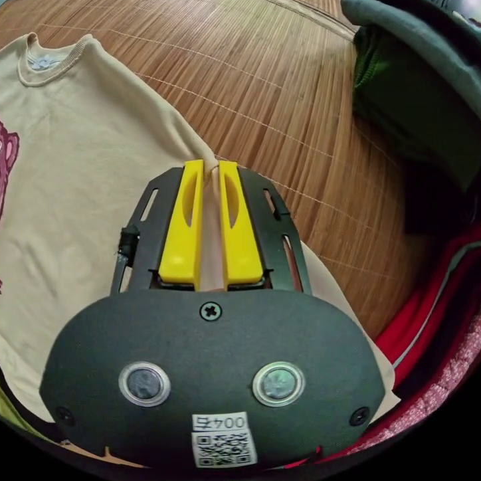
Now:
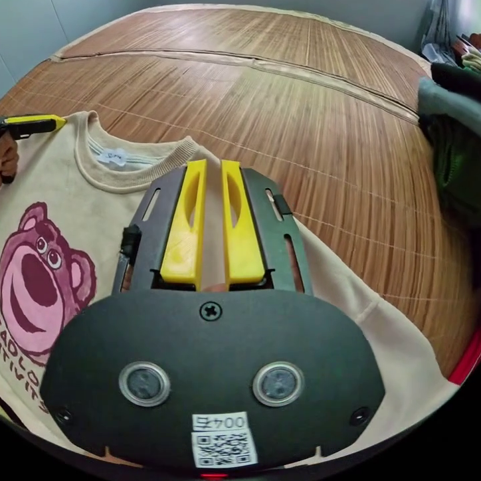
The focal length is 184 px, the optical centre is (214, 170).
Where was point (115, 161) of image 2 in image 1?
[42, 64]
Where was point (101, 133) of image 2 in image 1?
[38, 48]
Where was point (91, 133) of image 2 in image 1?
[31, 50]
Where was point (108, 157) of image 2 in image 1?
[39, 63]
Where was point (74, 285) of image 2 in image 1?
[6, 159]
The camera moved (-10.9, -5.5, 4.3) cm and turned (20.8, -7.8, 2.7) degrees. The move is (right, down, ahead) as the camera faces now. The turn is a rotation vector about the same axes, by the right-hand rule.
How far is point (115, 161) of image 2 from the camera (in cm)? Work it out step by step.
Same point in image 1: (42, 64)
Lens distortion: too large to triangulate
Depth by eye ≈ 19.9 cm
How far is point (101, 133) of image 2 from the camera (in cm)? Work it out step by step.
Same point in image 1: (38, 48)
Lens distortion: too large to triangulate
Depth by eye ≈ 22.9 cm
